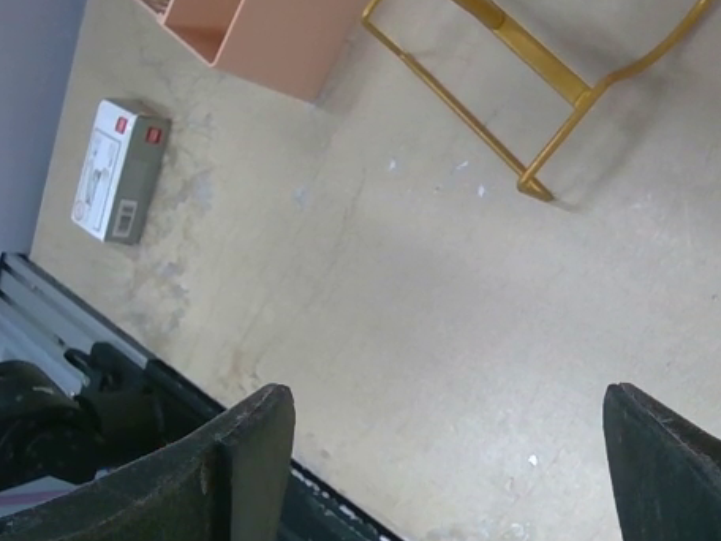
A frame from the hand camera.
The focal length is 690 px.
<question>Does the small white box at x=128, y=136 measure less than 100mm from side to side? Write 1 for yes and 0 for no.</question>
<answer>1</answer>
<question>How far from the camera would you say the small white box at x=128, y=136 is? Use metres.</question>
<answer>~0.554m</answer>
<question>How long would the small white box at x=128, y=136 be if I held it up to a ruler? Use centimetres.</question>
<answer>~11.6cm</answer>
